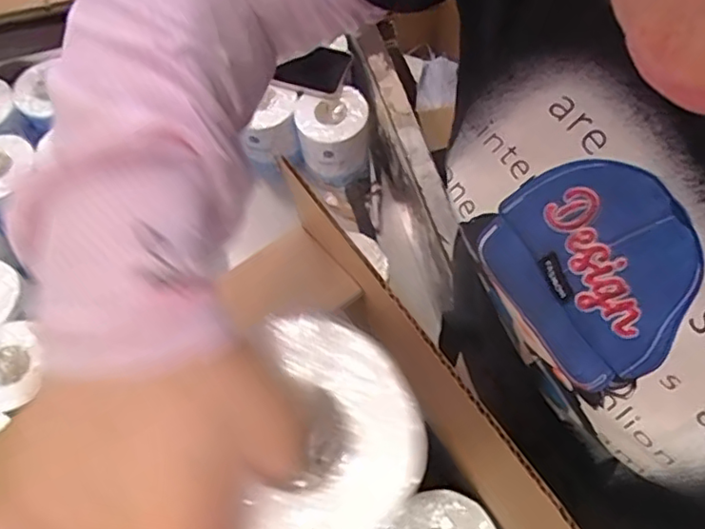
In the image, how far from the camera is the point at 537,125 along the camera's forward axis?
0.249 meters

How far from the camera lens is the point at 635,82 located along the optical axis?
0.732ft

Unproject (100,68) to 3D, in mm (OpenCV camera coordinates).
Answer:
(-96, -75, 236)

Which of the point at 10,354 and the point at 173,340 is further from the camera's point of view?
the point at 10,354

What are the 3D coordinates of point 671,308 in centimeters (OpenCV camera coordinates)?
(11.0, 1.5, 20.2)

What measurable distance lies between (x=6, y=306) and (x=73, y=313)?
58.5cm

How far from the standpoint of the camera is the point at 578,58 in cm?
22.6

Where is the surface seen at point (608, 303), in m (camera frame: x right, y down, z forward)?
(0.096, 0.015, 0.219)

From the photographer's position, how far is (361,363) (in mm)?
261

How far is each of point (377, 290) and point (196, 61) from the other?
0.184 m

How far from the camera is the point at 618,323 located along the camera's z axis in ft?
0.703

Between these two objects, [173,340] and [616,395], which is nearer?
[173,340]

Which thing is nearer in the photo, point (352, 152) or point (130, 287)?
point (130, 287)

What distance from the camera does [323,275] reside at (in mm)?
382

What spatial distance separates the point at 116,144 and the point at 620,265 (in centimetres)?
18.8

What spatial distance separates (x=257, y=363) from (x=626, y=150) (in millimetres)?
167

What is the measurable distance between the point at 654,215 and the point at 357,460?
0.153 metres

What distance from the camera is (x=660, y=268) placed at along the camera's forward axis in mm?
213

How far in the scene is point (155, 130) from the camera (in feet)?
0.720

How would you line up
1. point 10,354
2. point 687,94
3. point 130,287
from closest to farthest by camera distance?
point 687,94, point 130,287, point 10,354

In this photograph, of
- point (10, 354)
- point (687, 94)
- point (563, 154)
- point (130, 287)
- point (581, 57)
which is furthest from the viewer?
point (10, 354)

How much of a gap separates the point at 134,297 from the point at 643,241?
182 mm

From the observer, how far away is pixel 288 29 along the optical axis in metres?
0.307
